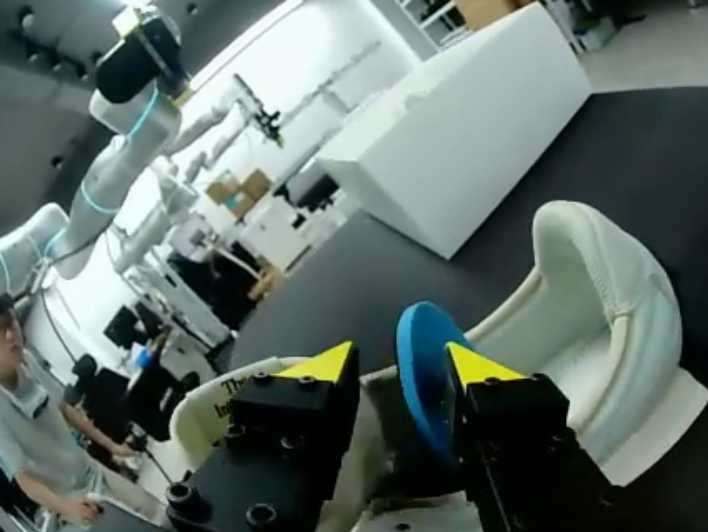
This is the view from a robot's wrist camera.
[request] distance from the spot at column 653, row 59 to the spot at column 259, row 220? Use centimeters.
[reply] Taking depth into account, the spot at column 653, row 59 and the spot at column 259, row 220 are 392 cm apart.
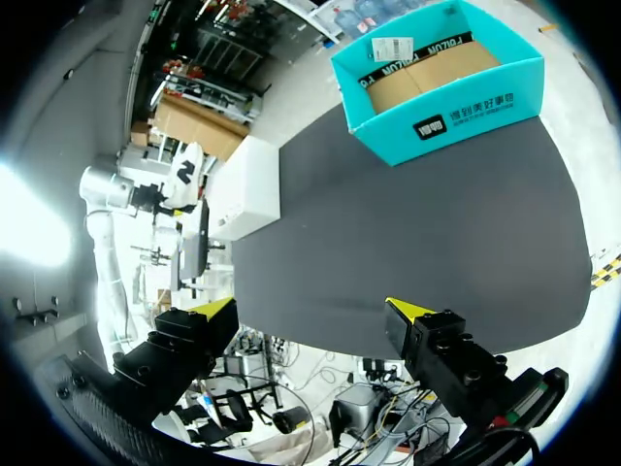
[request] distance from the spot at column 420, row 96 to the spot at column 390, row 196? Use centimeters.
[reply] Taking depth into account, the spot at column 420, row 96 and the spot at column 390, row 196 are 23 cm apart.
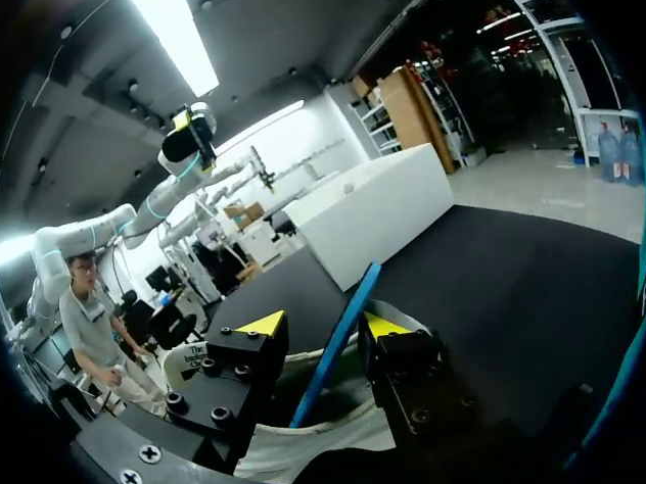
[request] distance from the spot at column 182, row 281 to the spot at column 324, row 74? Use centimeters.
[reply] Taking depth into account, the spot at column 182, row 281 and the spot at column 324, row 74 are 529 cm apart.
